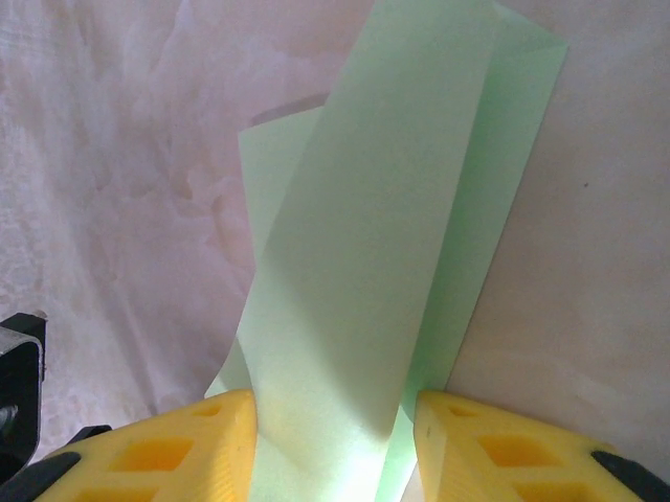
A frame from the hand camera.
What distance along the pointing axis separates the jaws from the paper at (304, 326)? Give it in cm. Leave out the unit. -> 2.5
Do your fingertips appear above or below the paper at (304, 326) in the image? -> below
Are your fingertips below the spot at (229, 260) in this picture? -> yes
